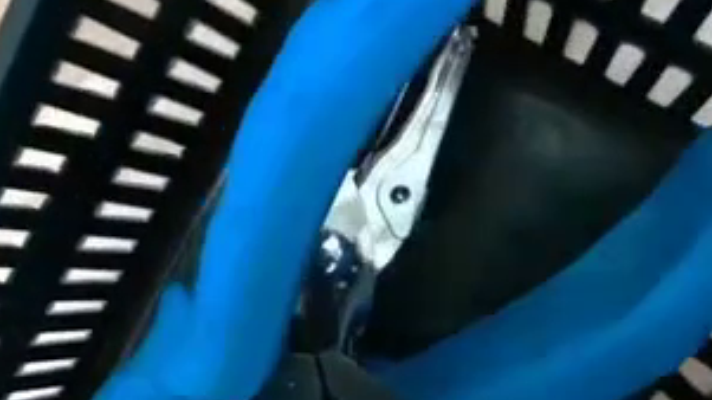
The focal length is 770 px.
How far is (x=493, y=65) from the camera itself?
13.7cm

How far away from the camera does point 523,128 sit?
13.6cm

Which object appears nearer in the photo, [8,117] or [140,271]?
[8,117]

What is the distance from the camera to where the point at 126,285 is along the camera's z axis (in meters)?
0.142

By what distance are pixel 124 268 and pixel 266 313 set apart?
0.051 metres

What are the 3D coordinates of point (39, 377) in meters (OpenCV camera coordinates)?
(-0.058, 0.033, 0.133)

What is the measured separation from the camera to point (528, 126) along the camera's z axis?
136mm

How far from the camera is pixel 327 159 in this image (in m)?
0.097

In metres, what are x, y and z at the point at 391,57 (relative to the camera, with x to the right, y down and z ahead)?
(0.004, -0.017, 0.094)

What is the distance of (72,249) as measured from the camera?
0.413 ft

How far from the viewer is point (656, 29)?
105 millimetres

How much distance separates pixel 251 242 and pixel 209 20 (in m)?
0.048

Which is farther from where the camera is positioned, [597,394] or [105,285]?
[105,285]

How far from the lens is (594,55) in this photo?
0.401 ft

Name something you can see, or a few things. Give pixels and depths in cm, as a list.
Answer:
- blue-handled scissors (363, 204): 11.9 cm

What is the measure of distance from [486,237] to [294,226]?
1.94 inches

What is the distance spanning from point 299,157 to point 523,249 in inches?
2.15
